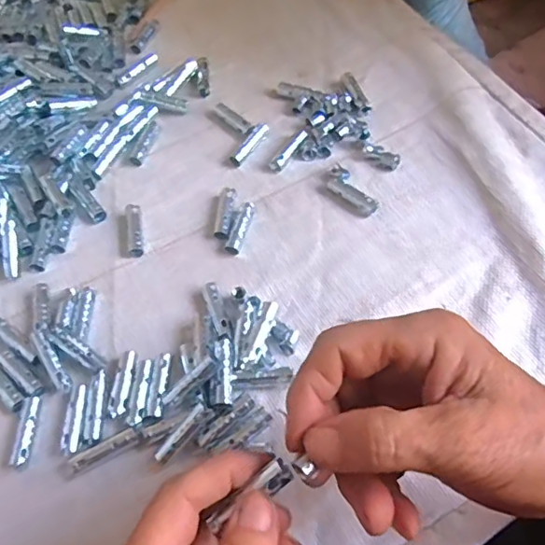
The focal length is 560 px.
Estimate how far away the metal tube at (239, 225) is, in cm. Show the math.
Endpoints: (250, 202), (230, 254)
Physical size ≈ 3.9 cm
Apparent size = √((250 − 230)² + (254 − 202)²) = 56 px
Depth = focal length × physical size ÷ apparent size = 560 × 3.9 ÷ 56 = 39.0 cm
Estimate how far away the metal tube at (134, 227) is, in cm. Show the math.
Endpoints: (133, 204), (136, 257)
Physical size ≈ 3.6 cm
Apparent size = √((136 − 133)² + (257 − 204)²) = 53 px
Depth = focal length × physical size ÷ apparent size = 560 × 3.6 ÷ 53 = 38.0 cm
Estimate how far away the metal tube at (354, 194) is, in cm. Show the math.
Endpoints: (327, 172), (376, 211)
Physical size ≈ 4.4 cm
Apparent size = √((376 − 327)² + (211 − 172)²) = 63 px
Depth = focal length × physical size ÷ apparent size = 560 × 4.4 ÷ 63 = 39.1 cm
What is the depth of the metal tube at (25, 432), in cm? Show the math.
Endpoints: (33, 396), (17, 468)
Physical size ≈ 4.2 cm
Apparent size = √((33 − 17)² + (468 − 396)²) = 74 px
Depth = focal length × physical size ÷ apparent size = 560 × 4.2 ÷ 74 = 31.8 cm
